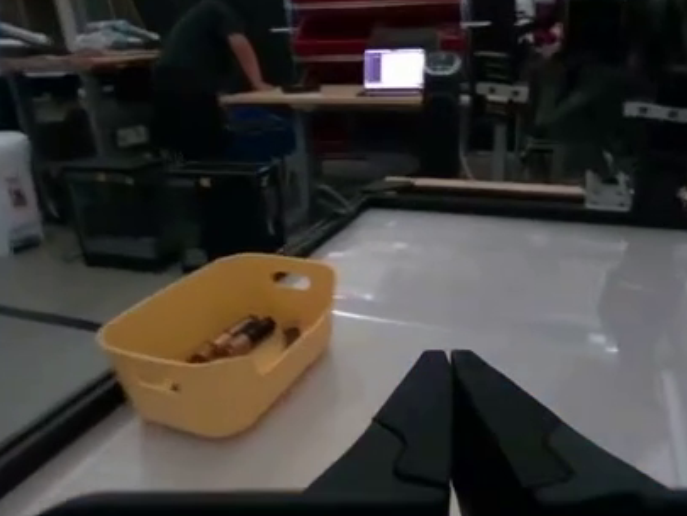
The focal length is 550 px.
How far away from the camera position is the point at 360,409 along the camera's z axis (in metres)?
0.34

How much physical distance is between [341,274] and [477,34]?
11.112 ft

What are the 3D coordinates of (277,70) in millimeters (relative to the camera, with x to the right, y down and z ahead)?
(-470, -1359, 4113)

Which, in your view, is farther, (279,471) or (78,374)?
(78,374)

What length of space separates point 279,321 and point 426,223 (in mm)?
296

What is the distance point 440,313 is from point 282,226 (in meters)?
2.28

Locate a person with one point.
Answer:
(204, 73)

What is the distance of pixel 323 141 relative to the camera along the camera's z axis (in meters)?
3.67

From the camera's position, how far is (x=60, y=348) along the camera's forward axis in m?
2.16

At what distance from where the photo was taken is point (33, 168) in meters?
3.40

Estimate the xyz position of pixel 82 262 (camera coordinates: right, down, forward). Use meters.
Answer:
(-1.375, 0.027, 3.043)

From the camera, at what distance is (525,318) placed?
439 millimetres

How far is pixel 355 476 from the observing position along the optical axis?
0.06 m

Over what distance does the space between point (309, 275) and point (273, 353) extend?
6.3 centimetres

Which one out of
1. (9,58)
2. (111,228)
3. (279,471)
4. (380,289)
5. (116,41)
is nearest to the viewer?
(279,471)

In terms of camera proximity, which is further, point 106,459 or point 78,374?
point 78,374

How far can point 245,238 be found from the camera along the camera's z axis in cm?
258.6

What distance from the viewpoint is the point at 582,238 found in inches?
23.57
